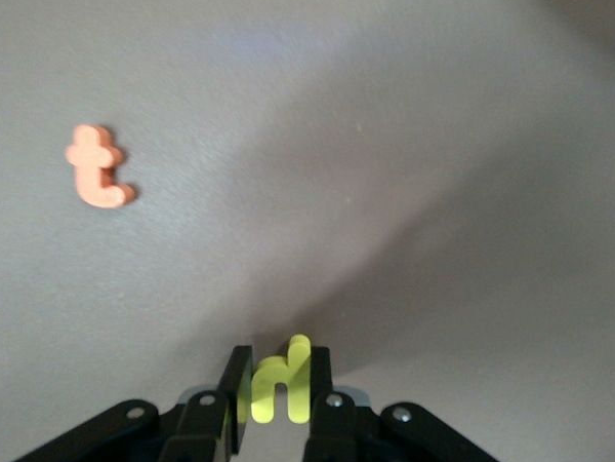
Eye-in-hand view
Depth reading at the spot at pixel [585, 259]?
In camera coordinates, the spot at pixel [585, 259] has a depth of 6.1 inches.
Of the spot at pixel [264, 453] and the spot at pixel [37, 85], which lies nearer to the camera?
Comparing the spot at pixel [264, 453] and the spot at pixel [37, 85], the smaller distance from the camera belongs to the spot at pixel [37, 85].
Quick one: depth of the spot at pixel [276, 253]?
The spot at pixel [276, 253] sits 6.3 inches from the camera.
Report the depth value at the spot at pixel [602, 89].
Seen from the camera, the spot at pixel [602, 89] lies at a depth of 5.7 inches.
